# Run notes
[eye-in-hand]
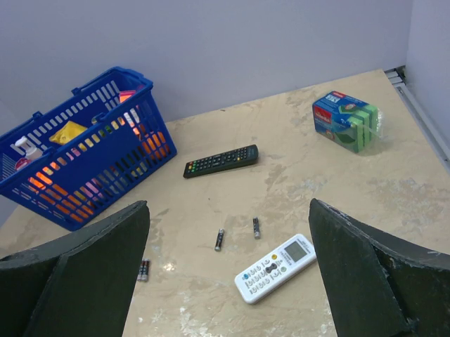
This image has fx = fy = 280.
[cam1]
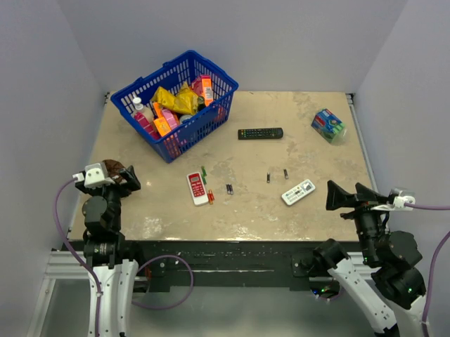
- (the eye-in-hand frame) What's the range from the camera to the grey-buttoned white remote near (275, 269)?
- 41.4 cm
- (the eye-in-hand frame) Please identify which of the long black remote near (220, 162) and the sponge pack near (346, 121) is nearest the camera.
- the sponge pack
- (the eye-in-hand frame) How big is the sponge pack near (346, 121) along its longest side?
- 14.4 cm
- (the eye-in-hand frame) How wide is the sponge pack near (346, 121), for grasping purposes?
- 9.3 cm
